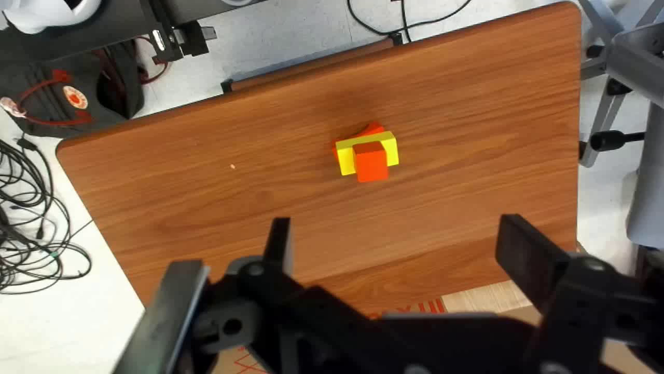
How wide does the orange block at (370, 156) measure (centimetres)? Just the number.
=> 3.0
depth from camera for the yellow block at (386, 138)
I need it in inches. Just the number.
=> 15.3
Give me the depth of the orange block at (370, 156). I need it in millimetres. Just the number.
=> 363
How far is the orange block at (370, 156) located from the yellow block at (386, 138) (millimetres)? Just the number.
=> 39
